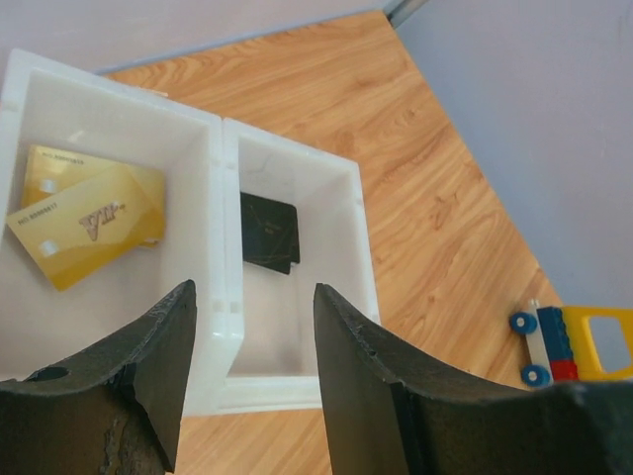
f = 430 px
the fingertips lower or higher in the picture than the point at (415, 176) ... lower
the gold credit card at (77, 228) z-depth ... 26.5 cm
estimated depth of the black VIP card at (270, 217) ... 35.0 cm
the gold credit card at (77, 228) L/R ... left
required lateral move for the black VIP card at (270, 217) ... right
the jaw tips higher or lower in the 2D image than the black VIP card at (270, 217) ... lower
